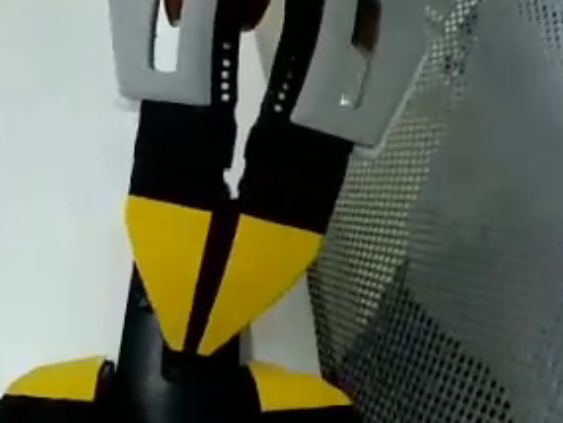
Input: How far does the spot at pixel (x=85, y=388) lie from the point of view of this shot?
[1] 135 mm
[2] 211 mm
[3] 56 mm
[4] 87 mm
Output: [4] 87 mm
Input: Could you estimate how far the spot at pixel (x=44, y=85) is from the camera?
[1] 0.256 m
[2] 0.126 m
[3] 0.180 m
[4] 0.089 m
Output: [1] 0.256 m
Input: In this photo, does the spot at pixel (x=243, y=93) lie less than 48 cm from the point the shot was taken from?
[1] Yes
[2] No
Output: [1] Yes
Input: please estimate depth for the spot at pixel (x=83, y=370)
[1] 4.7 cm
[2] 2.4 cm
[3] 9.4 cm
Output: [3] 9.4 cm
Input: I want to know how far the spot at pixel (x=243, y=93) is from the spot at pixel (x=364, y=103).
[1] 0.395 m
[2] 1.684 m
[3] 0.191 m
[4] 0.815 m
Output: [3] 0.191 m
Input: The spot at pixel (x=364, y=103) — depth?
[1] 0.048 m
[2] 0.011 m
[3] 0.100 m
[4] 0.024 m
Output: [3] 0.100 m
